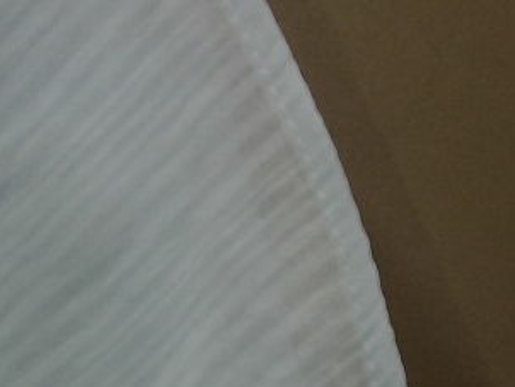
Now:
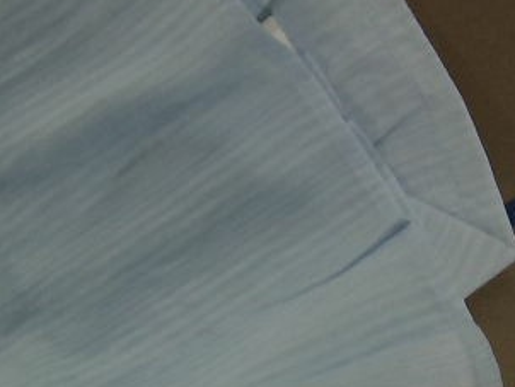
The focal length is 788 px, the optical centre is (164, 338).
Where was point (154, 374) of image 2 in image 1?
out of view
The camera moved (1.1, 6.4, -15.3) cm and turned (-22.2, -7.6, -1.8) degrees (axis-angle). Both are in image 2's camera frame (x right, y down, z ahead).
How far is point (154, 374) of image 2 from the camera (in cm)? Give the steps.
In image 1: out of view, so can't triangulate
Estimated depth ≈ 33.0 cm
